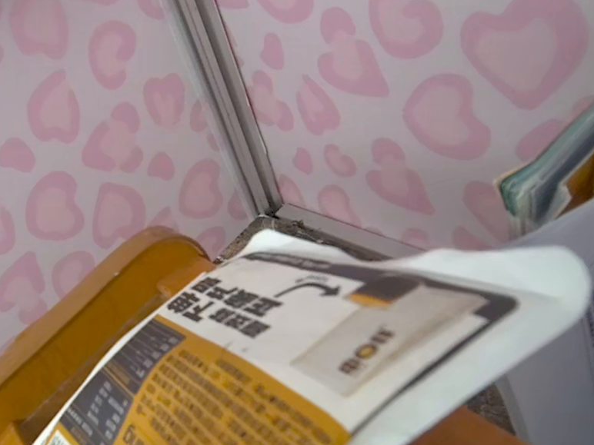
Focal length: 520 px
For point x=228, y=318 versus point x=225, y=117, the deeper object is point x=225, y=117.
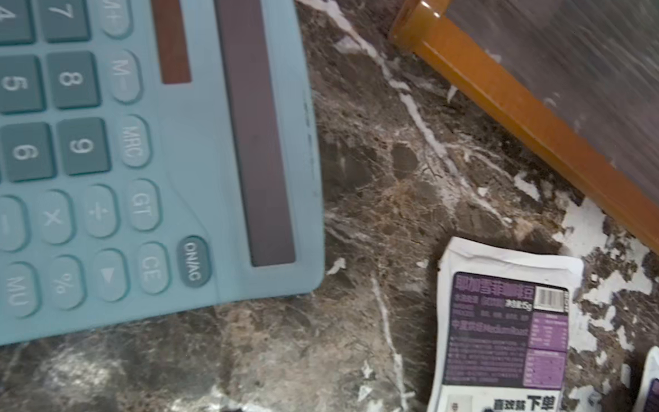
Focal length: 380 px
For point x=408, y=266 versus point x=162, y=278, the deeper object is point x=408, y=266.
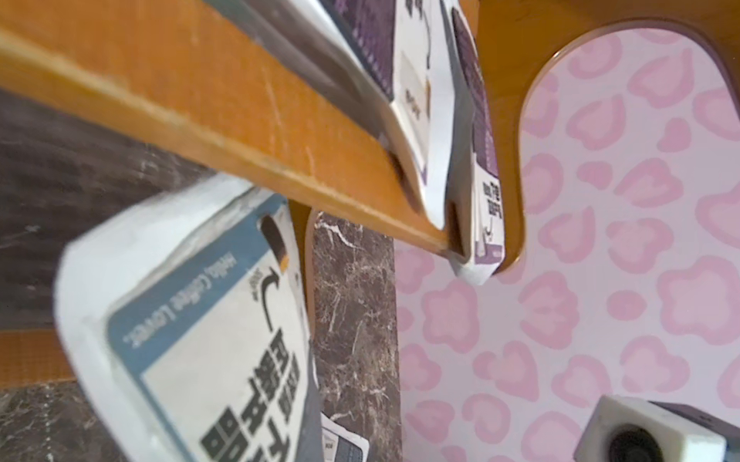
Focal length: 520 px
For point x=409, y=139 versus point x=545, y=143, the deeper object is point x=545, y=143.
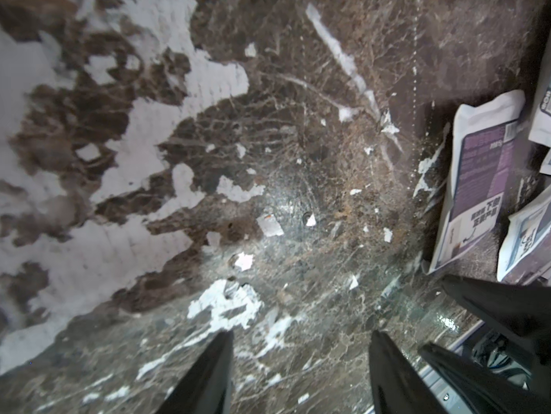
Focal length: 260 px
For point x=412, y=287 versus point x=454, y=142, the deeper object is point x=412, y=287.
